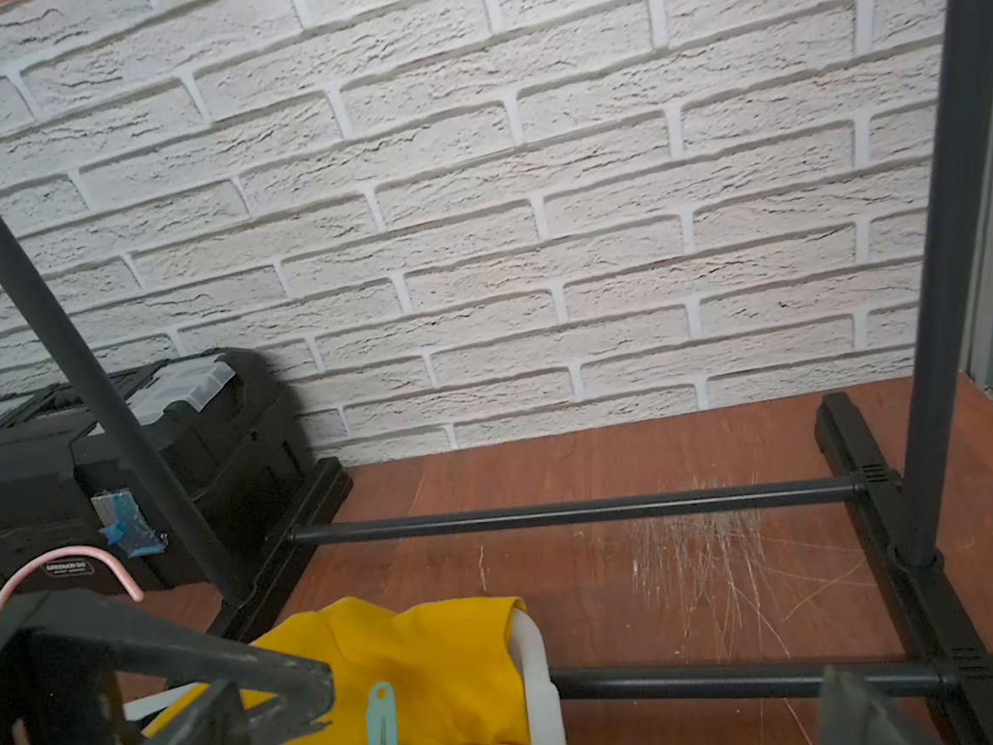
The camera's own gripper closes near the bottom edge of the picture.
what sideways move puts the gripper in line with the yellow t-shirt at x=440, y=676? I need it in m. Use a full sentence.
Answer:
In the left-right direction, the yellow t-shirt at x=440, y=676 is displaced from the claw by 0.058 metres to the left.
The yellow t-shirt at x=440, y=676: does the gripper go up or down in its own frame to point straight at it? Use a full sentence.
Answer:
In the gripper frame, pointing straight at the yellow t-shirt at x=440, y=676 requires the gripper to move down.
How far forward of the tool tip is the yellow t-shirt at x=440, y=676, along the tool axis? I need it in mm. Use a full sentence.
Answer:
Along where the gripper points, the separation between its tips and the yellow t-shirt at x=440, y=676 is 162 millimetres.
